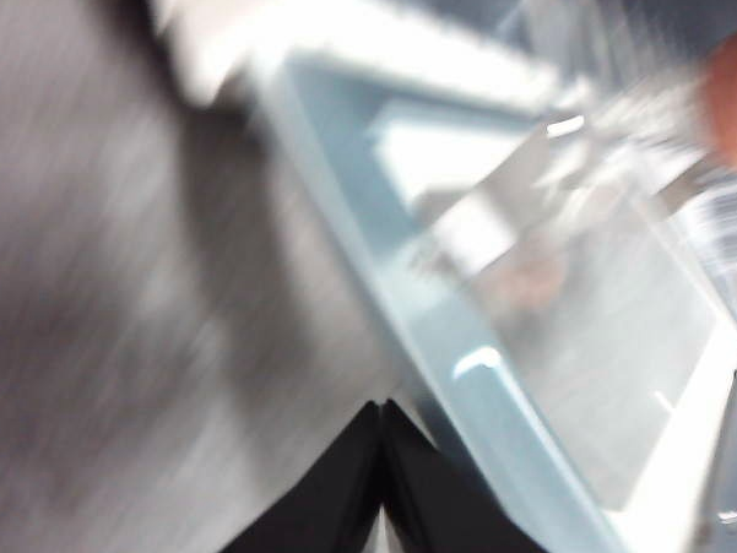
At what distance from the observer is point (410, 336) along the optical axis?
0.486 ft

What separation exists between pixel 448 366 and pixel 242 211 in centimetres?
7.6

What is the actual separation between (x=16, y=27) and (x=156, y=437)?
100mm

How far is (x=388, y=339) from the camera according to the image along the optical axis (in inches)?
5.78

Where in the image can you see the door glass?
[569, 356]

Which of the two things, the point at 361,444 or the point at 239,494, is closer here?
the point at 361,444

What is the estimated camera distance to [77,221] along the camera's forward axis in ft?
0.432

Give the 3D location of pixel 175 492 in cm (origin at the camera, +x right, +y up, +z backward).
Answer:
(-4.7, -5.3, -13.9)

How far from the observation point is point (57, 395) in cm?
12.2

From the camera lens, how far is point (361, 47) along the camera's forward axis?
18.3cm

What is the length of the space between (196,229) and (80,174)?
0.104ft

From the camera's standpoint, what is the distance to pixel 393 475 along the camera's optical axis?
0.097 metres

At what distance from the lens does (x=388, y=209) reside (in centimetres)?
16.5

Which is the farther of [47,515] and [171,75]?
[171,75]

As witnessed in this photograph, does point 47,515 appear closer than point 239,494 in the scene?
Yes

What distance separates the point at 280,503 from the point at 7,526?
0.220 ft

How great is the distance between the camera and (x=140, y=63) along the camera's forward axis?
15.1 centimetres

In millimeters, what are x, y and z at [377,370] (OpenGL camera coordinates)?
(3, -35, -203)
